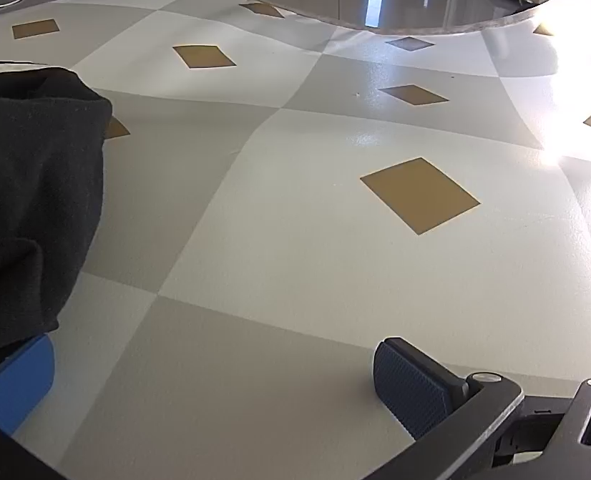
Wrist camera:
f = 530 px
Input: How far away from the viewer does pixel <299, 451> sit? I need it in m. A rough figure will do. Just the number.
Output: 0.14
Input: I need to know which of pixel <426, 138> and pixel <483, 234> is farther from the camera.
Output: pixel <426, 138>
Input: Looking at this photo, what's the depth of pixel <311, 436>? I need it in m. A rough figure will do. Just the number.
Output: 0.14
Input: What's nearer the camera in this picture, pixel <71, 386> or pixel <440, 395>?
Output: pixel <440, 395>
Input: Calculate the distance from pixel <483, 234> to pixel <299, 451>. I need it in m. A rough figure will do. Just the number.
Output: 0.13
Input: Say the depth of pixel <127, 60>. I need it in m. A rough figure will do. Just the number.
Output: 0.39
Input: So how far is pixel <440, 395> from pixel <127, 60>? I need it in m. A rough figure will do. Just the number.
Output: 0.37
